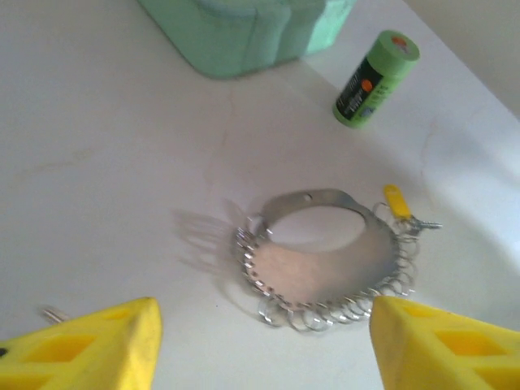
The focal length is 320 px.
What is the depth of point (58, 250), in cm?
24.7
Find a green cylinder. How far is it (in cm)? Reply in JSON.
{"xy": [392, 56], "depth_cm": 32.3}
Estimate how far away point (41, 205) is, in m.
0.26
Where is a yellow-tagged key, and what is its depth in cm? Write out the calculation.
Pixel: (396, 201)
Edges: (387, 184), (404, 218)
Apparent span = sqrt((404 - 387)**2 + (218 - 184)**2) = 38 px
True span ~ 4.4 cm
Depth = focal length * true span / apparent span = 320 * 4.4 / 38 = 37.1 cm
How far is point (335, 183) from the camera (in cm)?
35.9
